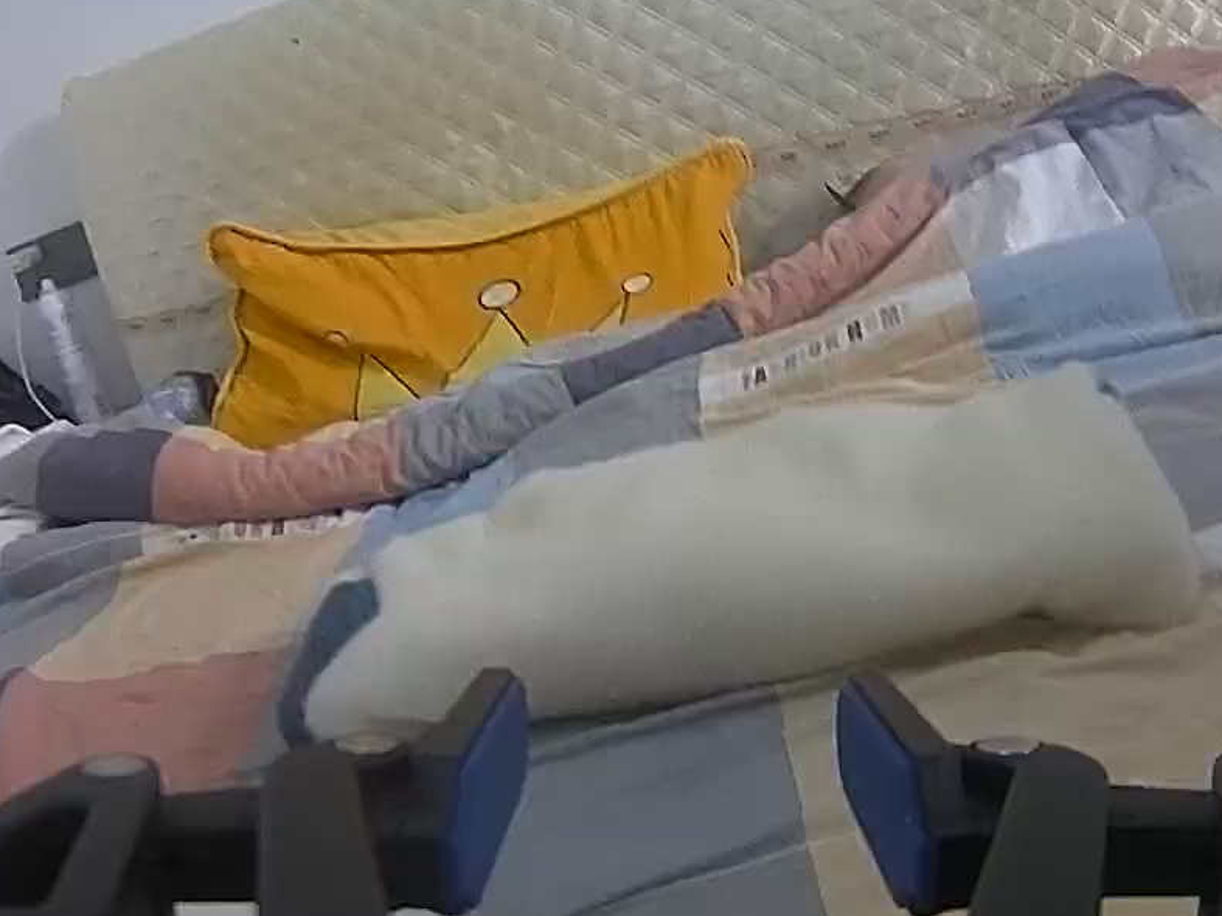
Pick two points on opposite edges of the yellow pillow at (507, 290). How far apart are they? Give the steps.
Real size ≈ 61.3 cm
Edges: (236, 337), (738, 251)
Size in the image = √((738 - 236)² + (337 - 251)²) = 509 px
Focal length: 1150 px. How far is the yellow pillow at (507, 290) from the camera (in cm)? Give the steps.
Distance = focal length × real size / size in the image = 1150 × 61.3 / 509 = 138.5 cm
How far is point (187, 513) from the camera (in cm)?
100.6
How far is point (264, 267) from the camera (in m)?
1.336
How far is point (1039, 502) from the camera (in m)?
0.551
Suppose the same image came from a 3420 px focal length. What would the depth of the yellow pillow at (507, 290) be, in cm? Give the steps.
Distance = focal length × real size / size in the image = 3420 × 61.3 / 509 = 411.9 cm
